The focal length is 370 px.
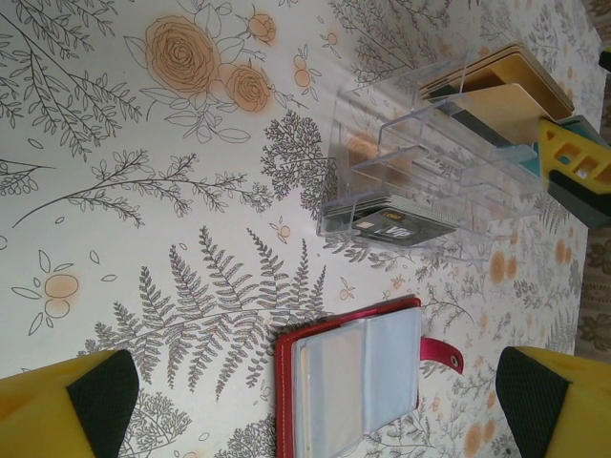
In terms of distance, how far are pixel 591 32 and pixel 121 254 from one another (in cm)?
79.2

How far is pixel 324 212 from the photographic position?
0.858 ft

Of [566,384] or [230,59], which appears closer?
[566,384]

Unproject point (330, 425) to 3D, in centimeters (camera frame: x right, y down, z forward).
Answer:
(1.6, 14.0, 26.5)

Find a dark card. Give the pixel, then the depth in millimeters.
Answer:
[391, 226], 260 millimeters

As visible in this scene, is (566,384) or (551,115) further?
(551,115)

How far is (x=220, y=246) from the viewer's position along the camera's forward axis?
0.21 metres

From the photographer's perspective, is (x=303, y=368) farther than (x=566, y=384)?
Yes

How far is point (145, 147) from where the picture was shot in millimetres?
186

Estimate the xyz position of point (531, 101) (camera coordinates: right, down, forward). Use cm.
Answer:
(12.6, -7.3, 20.9)

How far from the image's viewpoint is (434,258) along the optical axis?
356 millimetres

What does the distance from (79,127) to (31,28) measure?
42 millimetres

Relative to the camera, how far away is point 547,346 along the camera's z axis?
566 mm

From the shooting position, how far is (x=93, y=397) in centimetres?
7.7

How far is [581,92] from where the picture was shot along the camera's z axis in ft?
1.99

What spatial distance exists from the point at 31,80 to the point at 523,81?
0.776ft

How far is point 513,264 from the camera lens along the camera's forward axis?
0.47 meters

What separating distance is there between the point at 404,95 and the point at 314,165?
4.68 inches
